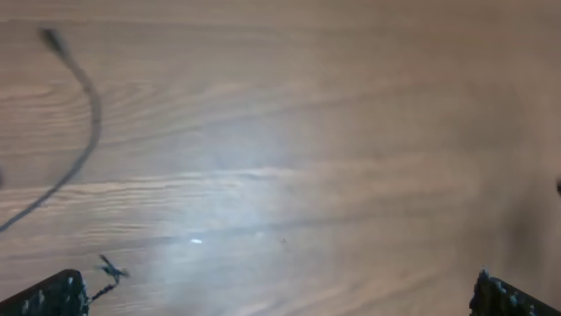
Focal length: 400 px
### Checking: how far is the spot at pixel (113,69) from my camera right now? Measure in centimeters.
Roughly 50.0 centimeters from the viewpoint.

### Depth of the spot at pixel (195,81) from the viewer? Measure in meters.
Depth: 0.528 meters.

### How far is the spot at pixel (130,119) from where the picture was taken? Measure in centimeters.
The camera is 49.0 centimeters from the spot at pixel (130,119).

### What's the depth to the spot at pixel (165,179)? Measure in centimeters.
Depth: 48.4 centimeters.

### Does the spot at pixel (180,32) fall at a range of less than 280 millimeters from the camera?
no

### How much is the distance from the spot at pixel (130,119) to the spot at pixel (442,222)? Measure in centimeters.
Approximately 45.5 centimeters.

